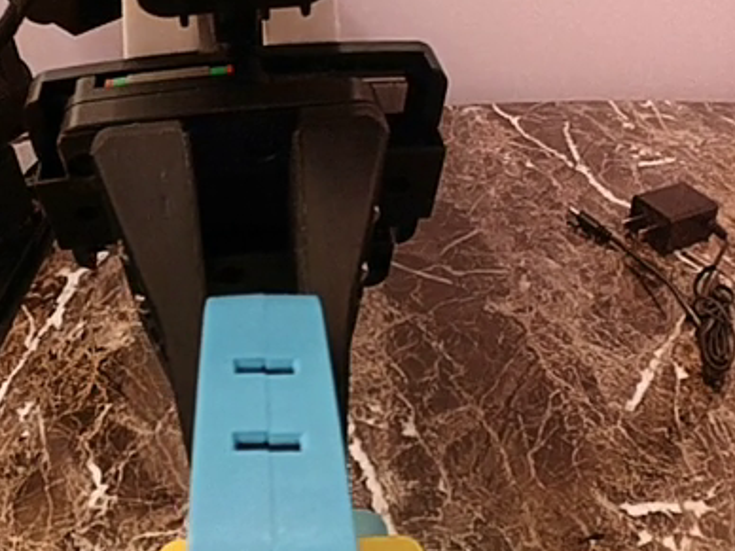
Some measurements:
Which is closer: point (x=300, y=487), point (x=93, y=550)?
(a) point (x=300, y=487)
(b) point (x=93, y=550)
a
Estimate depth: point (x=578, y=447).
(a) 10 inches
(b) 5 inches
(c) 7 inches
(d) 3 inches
a
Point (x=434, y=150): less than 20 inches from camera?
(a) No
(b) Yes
b
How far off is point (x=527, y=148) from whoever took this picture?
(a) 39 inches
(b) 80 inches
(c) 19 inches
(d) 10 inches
c
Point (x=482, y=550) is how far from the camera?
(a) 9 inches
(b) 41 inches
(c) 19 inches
a
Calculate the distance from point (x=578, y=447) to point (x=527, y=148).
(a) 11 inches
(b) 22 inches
a
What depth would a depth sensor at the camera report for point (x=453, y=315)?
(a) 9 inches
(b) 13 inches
b
